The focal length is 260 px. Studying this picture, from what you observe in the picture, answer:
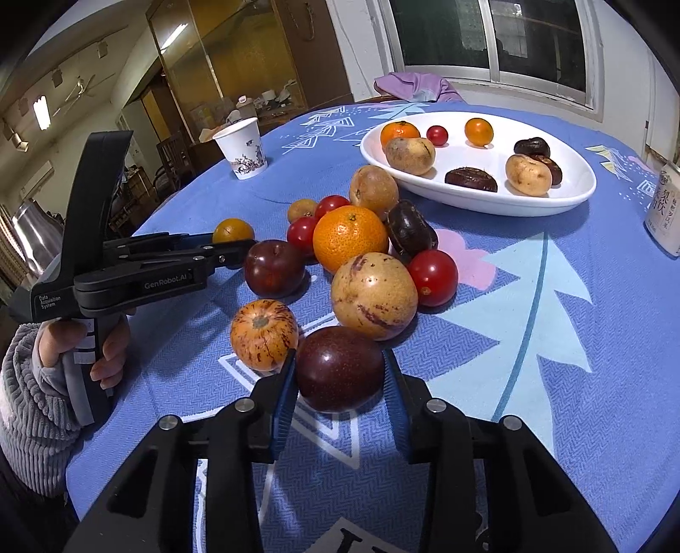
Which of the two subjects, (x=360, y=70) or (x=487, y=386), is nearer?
(x=487, y=386)

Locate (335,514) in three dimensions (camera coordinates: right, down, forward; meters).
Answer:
(-0.003, 0.099, 0.084)

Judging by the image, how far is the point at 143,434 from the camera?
0.399 feet

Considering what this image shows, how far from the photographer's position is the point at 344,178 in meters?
0.272

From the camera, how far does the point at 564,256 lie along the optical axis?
0.141m

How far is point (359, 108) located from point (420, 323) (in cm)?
56.7

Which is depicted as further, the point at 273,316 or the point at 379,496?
the point at 273,316

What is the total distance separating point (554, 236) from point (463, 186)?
0.087 m

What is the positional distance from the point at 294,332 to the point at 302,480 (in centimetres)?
7.6

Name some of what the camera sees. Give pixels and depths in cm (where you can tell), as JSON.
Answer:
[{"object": "white oval dish", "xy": [573, 187]}, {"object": "dark purple plum", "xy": [340, 368], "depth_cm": 9.9}]

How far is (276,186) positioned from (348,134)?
187mm

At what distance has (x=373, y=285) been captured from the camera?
0.117 meters

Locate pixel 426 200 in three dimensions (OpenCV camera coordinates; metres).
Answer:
(0.074, -0.078, 0.211)

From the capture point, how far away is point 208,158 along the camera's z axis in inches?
54.60

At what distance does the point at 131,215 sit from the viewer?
2474 mm

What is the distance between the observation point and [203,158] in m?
1.411

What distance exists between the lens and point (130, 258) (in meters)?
0.130

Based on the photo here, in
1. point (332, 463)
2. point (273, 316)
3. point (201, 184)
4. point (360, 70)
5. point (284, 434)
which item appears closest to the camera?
point (284, 434)
